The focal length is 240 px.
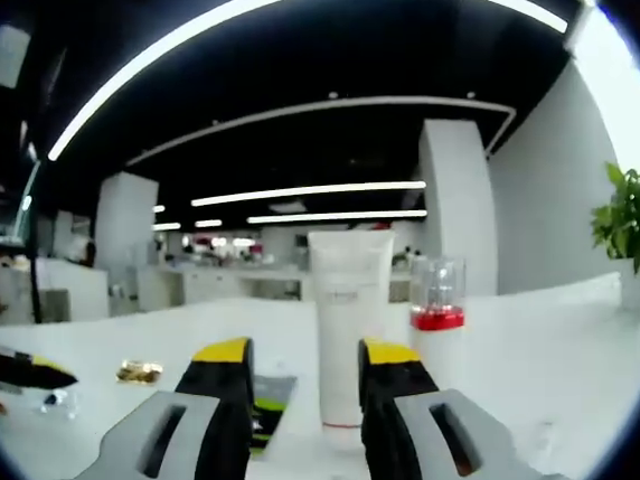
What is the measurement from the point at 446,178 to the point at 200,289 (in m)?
3.071

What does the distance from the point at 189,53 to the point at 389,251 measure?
2683 mm

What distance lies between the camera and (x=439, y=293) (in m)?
0.145

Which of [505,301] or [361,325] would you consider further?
[505,301]

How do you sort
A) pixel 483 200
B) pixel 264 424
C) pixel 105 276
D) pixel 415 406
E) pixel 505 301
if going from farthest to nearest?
pixel 483 200
pixel 105 276
pixel 505 301
pixel 264 424
pixel 415 406

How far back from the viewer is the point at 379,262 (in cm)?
16.2

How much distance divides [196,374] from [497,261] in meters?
2.644

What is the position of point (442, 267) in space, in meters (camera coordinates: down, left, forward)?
(0.019, -0.085, 0.148)

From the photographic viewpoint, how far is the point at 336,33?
1515mm

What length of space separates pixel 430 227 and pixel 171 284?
3.329 metres

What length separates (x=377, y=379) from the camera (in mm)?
69

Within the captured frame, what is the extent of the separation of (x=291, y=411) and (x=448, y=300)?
209mm

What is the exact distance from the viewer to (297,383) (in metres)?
0.291

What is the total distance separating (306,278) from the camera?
2.400 m

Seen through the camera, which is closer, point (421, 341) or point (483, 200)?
point (421, 341)

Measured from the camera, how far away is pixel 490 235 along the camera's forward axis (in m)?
1.996

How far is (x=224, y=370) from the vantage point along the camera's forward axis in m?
0.080

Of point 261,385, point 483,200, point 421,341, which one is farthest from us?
point 483,200

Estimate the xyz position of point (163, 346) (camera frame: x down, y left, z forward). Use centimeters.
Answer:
(20.6, 29.4, 34.8)

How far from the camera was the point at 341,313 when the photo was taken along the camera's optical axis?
0.155 meters

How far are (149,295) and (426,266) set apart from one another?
3.560 metres

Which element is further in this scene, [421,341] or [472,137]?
[472,137]

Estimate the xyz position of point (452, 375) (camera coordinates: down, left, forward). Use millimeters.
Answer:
(95, -95, 128)
